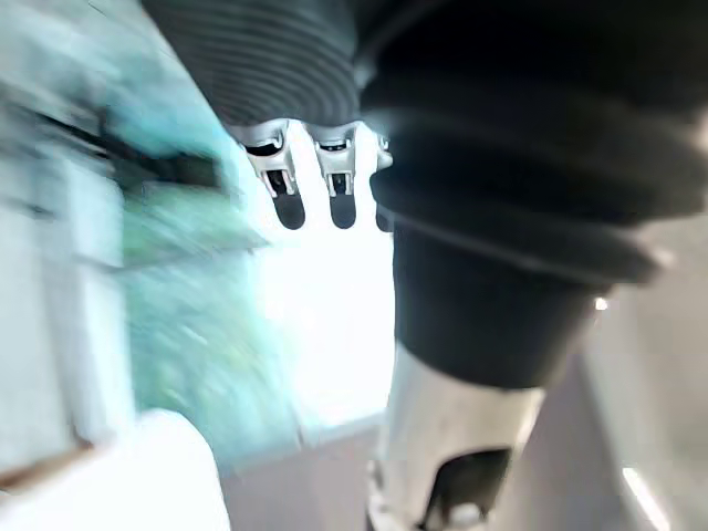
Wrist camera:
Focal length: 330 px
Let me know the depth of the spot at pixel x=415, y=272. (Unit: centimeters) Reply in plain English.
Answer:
I'd estimate 7.7 cm.
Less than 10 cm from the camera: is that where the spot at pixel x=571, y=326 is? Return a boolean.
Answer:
True
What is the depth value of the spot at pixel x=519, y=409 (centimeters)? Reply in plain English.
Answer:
7.8 cm, roughly.
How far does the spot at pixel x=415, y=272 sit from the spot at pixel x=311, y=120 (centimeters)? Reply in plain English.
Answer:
My estimate is 4.7 cm.
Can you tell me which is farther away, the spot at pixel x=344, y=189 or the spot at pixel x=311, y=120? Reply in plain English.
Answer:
The spot at pixel x=344, y=189 is more distant.
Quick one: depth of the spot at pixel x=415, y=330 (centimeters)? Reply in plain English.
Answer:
Estimated at 8.3 cm.
